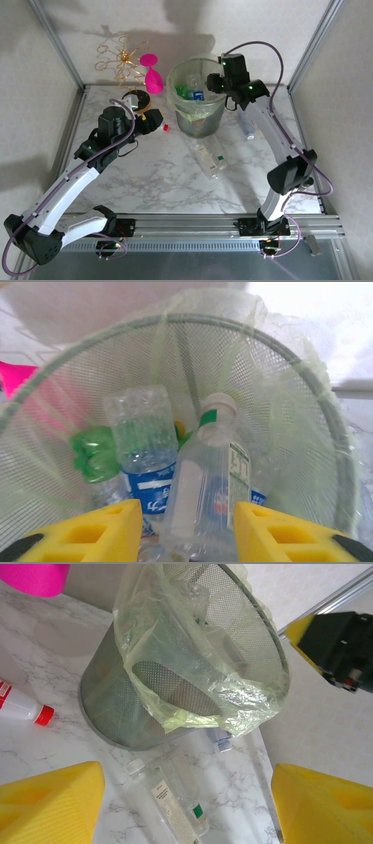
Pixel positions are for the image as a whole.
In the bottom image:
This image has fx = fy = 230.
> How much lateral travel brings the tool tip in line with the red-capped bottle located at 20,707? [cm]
23.6 cm left.
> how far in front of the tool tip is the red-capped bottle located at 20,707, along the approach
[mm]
200 mm.
